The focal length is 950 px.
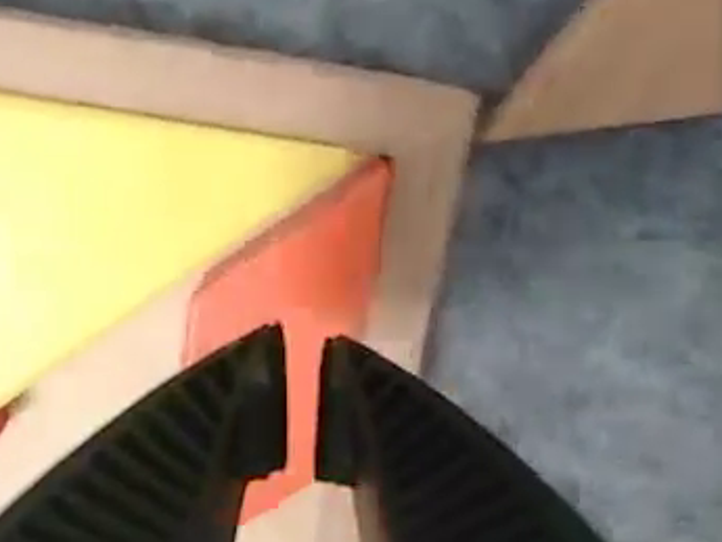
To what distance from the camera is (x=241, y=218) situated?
131mm

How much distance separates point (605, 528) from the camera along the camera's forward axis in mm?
159

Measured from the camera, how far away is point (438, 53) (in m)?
0.130

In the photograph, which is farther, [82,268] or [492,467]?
[82,268]

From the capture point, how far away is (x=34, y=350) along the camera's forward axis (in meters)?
0.141

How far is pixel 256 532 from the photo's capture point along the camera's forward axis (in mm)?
158

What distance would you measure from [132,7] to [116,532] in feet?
0.237

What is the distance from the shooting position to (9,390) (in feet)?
0.469

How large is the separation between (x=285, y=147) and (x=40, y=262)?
0.040 metres

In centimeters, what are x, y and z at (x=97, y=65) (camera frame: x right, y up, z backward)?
(-3.5, 2.7, -12.4)

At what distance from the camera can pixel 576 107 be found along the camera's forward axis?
126 mm

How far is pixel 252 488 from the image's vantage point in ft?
0.487

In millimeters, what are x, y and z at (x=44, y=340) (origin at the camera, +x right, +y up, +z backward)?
(-47, -10, -140)

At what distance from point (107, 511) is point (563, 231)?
0.078m

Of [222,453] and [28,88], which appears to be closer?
[222,453]

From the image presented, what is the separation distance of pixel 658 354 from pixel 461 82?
0.052 meters

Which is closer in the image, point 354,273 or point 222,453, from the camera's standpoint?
point 222,453

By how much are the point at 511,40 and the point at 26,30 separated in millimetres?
65

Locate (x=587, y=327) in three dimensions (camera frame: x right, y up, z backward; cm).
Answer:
(3.4, -0.8, -14.6)

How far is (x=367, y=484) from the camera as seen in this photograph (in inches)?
4.13

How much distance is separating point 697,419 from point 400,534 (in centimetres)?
7.6
